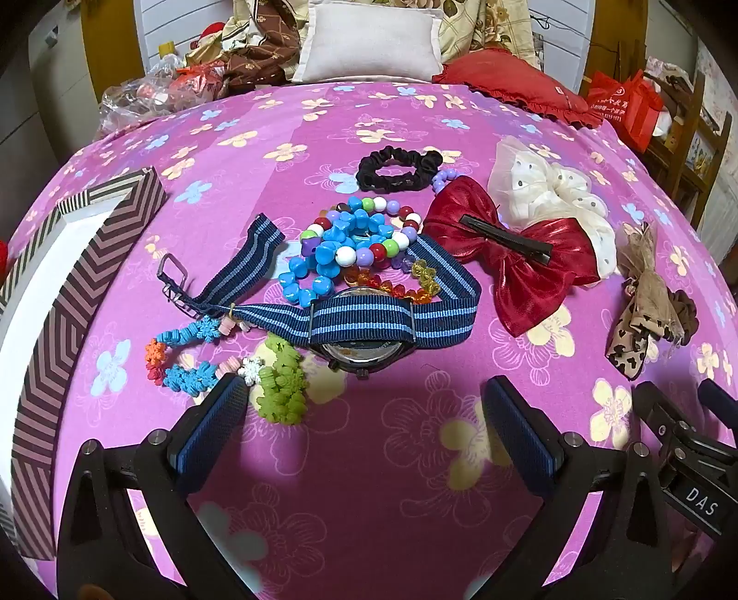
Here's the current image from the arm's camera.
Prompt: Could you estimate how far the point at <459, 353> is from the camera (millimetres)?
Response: Estimated at 126 millimetres.

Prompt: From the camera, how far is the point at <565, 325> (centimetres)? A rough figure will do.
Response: It's roughly 13 centimetres from the lens.

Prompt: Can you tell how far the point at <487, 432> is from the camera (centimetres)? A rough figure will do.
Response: Roughly 10 centimetres from the viewpoint.

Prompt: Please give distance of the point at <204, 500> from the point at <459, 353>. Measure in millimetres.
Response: Looks like 135 millimetres.

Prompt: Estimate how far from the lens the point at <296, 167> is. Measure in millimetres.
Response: It's about 235 millimetres away.

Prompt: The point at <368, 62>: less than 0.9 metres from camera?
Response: yes

